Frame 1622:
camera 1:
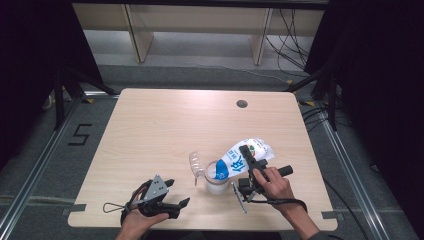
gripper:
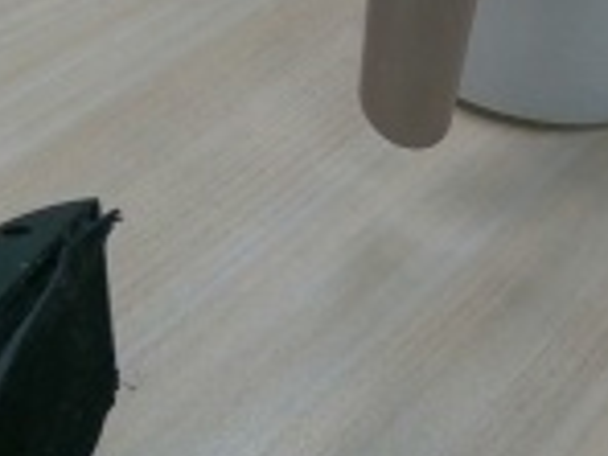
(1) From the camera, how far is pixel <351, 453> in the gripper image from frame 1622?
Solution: Approximately 14.2 centimetres.
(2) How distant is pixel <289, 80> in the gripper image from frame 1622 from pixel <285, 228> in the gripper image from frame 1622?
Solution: Approximately 4.1 centimetres.
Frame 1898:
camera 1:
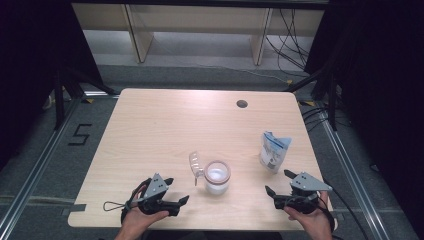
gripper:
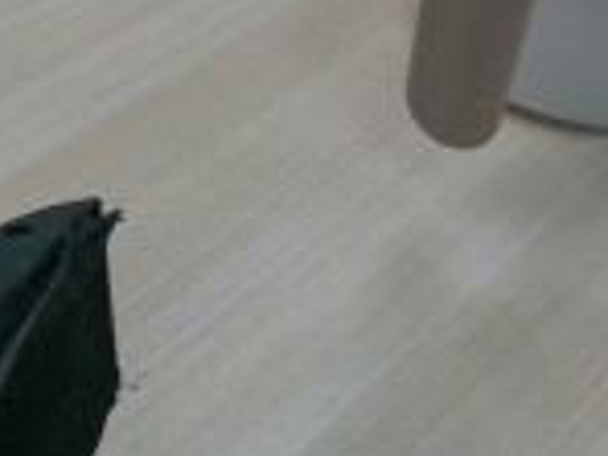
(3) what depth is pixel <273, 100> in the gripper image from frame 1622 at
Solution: Approximately 19.1 centimetres.
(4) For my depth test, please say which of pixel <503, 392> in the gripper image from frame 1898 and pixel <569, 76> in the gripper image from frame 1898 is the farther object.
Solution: Pixel <569, 76> in the gripper image from frame 1898.
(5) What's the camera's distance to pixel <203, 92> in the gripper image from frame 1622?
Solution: Approximately 19.3 centimetres.
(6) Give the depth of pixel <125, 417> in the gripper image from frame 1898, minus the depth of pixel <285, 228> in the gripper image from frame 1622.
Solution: -2.7 centimetres.
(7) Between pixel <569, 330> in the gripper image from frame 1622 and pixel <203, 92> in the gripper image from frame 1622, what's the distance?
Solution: Approximately 9.1 centimetres.
